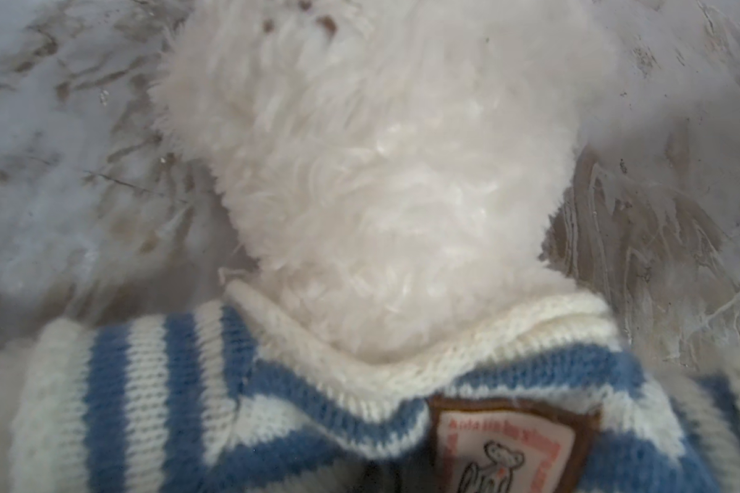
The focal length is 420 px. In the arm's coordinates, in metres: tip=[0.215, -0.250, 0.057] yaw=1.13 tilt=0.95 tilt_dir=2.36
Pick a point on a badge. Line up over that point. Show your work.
Badge: at (504, 470)
Where the gripper would land: (327, 458)
Gap right in the picture ≈ 0.012 m
Gap up in the picture ≈ 0.002 m
Picture right, in the arm's axes = (cos(yaw), sin(yaw)) = (cos(1.13), sin(1.13)) = (0.427, 0.904)
Picture up, in the arm's axes = (-sin(yaw), cos(yaw)) = (-0.904, 0.427)
Move = gap right * picture right + gap up * picture up = 0.012 * (0.427, 0.904) + 0.002 * (-0.904, 0.427) = (0.003, 0.012) m
Target = tip + move = (0.215, -0.250) + (0.003, 0.012) = (0.218, -0.238) m
Length of the move = sqrt(0.003^2 + 0.012^2) = 0.012 m
Already lined up (within 0.02 m)? 0.012 < 0.02, so yes
